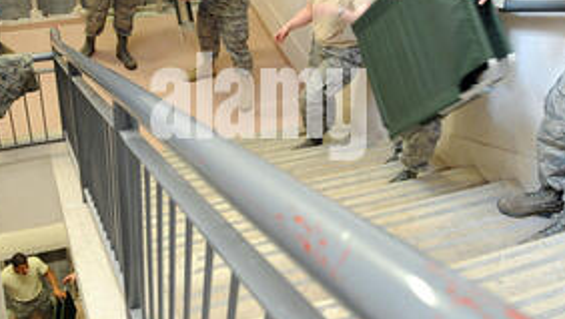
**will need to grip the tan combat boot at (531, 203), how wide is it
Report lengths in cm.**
10 cm.

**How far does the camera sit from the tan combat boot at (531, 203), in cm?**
291 cm.

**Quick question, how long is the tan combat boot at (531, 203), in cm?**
26 cm.

